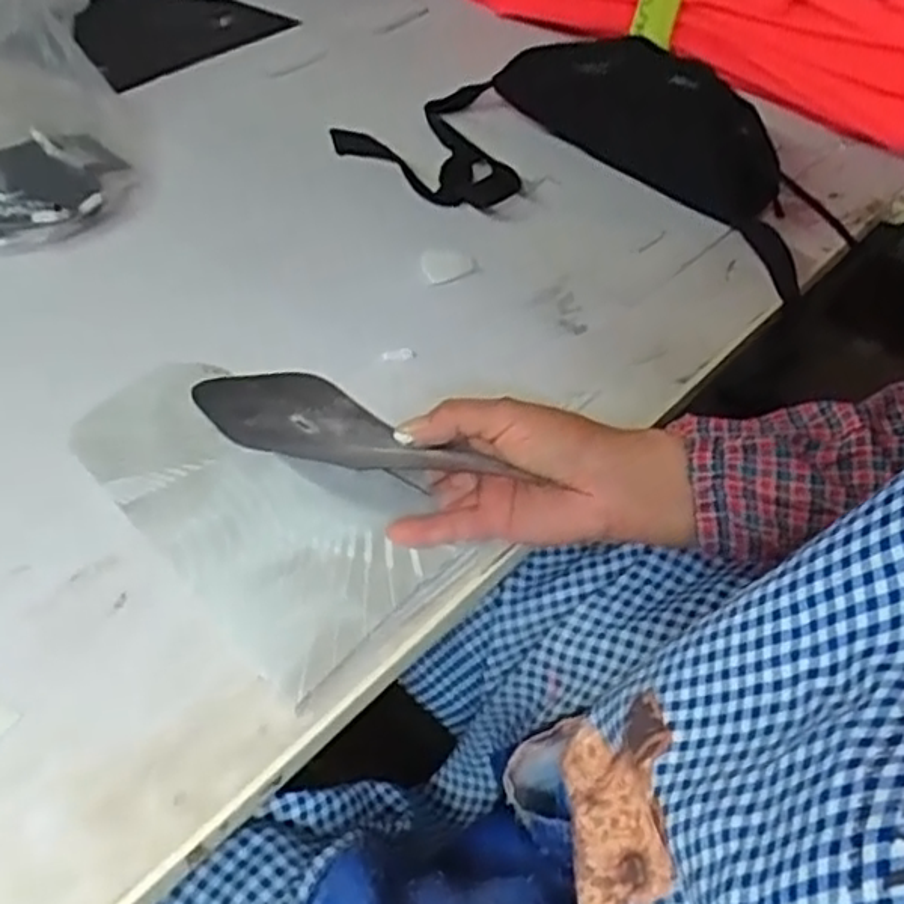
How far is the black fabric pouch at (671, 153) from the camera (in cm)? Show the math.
Endpoints: (494, 75), (797, 293)
Physical size ≈ 30.0 cm
Apparent size = √((797 - 494)² + (293 - 75)²) = 373 px
Focal length ≈ 880 px
Distance from the camera = focal length · physical size / apparent size = 880 · 30.0 / 373 = 70.8 cm
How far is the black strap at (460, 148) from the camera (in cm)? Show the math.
Endpoints: (331, 138), (492, 86)
Physical size ≈ 14.4 cm
Apparent size = √((492 - 331)² + (138 - 86)²) = 169 px
Distance from the camera = focal length · physical size / apparent size = 880 · 14.4 / 169 = 75.0 cm
